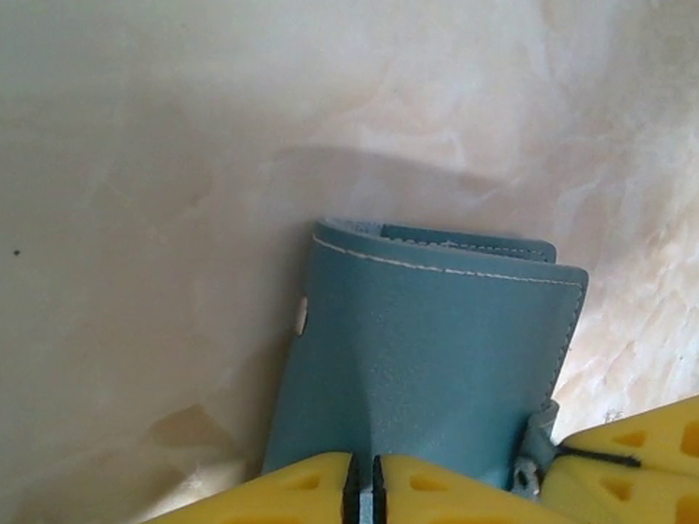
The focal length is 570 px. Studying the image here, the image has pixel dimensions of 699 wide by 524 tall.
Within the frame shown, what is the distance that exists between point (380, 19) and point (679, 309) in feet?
0.65

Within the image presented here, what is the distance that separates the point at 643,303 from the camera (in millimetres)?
202

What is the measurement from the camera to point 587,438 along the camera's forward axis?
114 millimetres

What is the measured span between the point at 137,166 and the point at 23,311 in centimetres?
2.3

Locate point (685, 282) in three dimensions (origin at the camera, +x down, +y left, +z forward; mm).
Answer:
(8, -136, 226)

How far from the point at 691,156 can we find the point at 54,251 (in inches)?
7.99

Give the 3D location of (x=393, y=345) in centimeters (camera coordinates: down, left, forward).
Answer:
(1.4, -0.7, 9.3)

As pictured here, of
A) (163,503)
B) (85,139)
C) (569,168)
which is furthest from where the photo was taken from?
(569,168)

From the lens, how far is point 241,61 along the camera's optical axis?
0.08 meters

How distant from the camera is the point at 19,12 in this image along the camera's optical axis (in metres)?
0.06

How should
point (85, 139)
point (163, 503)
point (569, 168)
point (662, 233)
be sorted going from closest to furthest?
point (85, 139), point (163, 503), point (569, 168), point (662, 233)

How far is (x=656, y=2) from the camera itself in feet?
0.50

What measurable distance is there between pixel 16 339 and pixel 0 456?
0.02 m

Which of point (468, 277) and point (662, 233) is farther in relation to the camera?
point (662, 233)

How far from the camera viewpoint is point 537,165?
0.14 m

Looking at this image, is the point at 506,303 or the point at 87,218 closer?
the point at 87,218

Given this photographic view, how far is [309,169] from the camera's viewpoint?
9.4cm

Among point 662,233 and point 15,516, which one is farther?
point 662,233

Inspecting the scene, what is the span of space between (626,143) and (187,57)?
13.3 cm

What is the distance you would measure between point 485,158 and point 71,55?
0.08m

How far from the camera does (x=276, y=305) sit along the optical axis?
0.10 m

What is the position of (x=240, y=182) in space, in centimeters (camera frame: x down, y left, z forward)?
(-1.2, 1.6, 8.6)

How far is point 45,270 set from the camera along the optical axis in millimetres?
72
